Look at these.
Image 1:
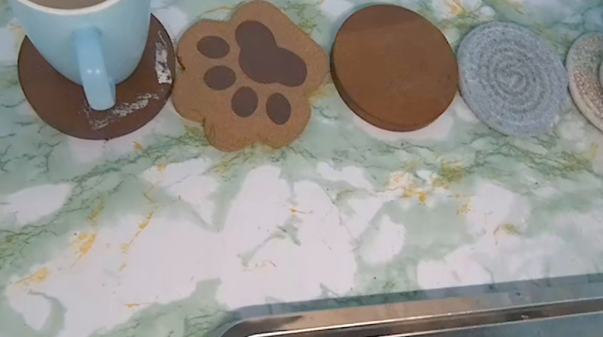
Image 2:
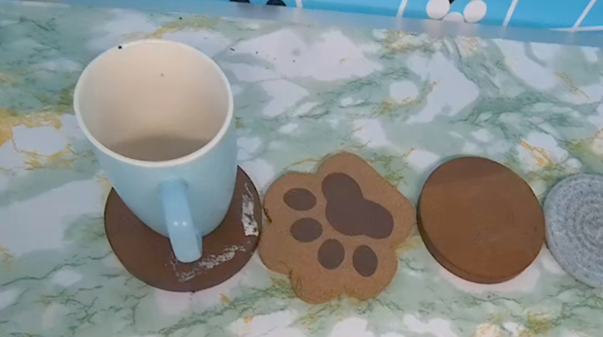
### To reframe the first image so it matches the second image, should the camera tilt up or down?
Up

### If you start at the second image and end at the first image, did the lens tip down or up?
Down

